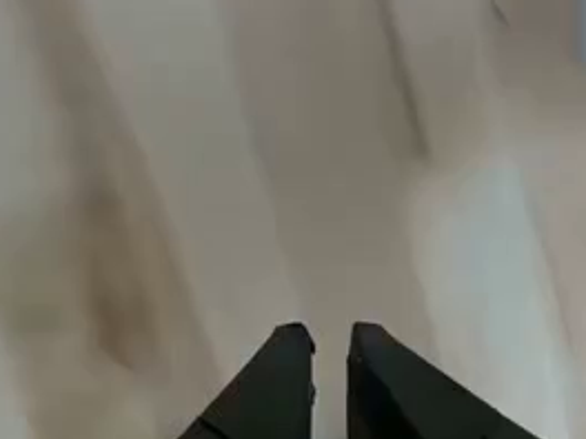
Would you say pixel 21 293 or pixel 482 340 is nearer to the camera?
pixel 21 293

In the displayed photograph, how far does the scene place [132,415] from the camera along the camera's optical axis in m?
0.215

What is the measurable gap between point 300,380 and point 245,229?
14.1 centimetres

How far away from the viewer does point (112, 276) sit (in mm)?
213

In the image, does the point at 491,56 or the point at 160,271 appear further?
the point at 491,56

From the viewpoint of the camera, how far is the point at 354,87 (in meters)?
0.235

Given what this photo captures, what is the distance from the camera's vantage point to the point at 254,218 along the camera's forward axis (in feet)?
0.741

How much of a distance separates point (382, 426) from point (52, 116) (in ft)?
0.515

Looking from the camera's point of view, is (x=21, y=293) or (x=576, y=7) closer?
(x=21, y=293)

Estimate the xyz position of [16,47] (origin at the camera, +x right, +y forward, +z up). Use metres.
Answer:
(-0.079, 0.204, 0.049)

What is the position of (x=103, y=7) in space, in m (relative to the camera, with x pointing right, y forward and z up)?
(-0.056, 0.211, 0.062)

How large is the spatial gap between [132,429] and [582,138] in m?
0.184

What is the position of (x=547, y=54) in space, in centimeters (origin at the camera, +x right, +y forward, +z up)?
(8.9, 25.7, 5.8)

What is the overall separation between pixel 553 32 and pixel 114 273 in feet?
0.564

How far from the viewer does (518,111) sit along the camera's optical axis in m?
0.254

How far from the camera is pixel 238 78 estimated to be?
22.4 centimetres

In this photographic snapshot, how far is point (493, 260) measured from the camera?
0.252 metres

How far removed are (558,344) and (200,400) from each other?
13.0 centimetres

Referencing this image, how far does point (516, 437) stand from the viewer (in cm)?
7.0

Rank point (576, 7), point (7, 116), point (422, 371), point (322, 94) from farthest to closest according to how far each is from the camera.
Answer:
point (576, 7) > point (322, 94) > point (7, 116) > point (422, 371)

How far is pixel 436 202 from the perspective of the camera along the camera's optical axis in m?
0.245

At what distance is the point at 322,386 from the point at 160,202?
79 millimetres

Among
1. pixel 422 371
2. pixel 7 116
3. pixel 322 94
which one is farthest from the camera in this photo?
pixel 322 94
